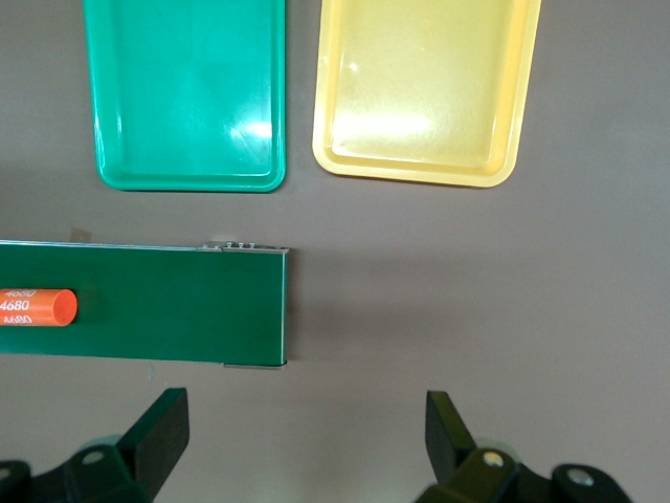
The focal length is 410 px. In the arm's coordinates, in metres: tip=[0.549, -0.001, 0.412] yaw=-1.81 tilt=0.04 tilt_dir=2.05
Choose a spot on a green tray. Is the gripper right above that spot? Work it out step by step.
Green tray: pixel (194, 304)
Spot straight below the gripper: (335, 254)
Offset right in the picture: about -0.179 m
Offset up in the picture: about -0.054 m
Picture right, in the arm's axes = (cos(yaw), sin(yaw)) = (cos(-1.81), sin(-1.81)) = (-0.237, -0.972)
Picture up, in the arm's axes = (-sin(yaw), cos(yaw)) = (0.972, -0.237)
Move = offset right * picture right + offset up * picture up = -0.179 * (-0.237, -0.972) + (-0.054) * (0.972, -0.237) = (-0.010, 0.187) m
New position = tip + move = (0.549, -0.001) + (-0.010, 0.187) = (0.539, 0.186) m
Distance to move = sqrt((-0.010)^2 + 0.187^2) = 0.187 m
Lined up (within 0.02 m)? 0.187 >= 0.02, so no
